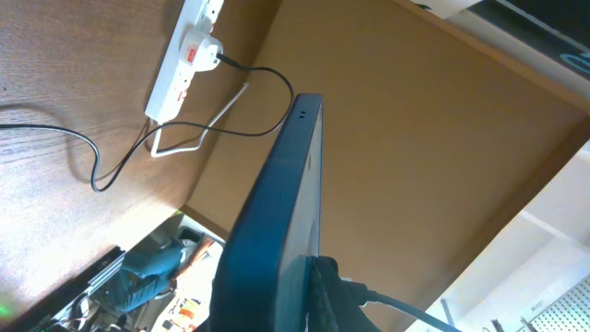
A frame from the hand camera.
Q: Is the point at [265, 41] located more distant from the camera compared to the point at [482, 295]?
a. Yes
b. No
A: b
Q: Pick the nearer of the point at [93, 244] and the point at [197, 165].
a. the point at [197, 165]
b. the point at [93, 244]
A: b
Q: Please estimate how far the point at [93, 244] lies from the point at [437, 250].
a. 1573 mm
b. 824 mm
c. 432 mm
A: b
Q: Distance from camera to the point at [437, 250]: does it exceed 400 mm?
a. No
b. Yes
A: b
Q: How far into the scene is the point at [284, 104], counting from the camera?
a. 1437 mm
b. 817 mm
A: b
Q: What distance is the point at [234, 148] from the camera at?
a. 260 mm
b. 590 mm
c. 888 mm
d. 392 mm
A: c
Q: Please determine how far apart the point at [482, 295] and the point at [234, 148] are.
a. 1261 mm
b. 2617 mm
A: b
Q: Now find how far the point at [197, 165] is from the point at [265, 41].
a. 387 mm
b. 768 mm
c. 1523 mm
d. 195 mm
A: a
